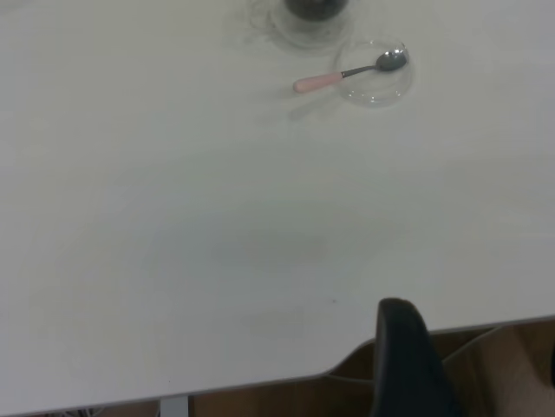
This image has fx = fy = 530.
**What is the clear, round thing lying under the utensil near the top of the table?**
A small clear dish or saucer

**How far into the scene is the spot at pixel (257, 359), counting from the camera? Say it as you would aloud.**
Forty-six centimetres

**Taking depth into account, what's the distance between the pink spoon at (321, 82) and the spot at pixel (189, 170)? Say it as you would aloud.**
Seventeen centimetres

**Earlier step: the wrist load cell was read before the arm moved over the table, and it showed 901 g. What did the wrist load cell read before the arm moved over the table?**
It read 901 g.

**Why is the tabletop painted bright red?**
The tabletop isn't red; it's white.

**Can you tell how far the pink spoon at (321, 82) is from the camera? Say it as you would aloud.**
Fifty-seven centimetres

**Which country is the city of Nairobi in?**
Kenya

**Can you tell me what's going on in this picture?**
A mostly empty white table is seen from above, with a few small items, including clear round ones, near its top edge and a dark gripper-like shape at the bottom.

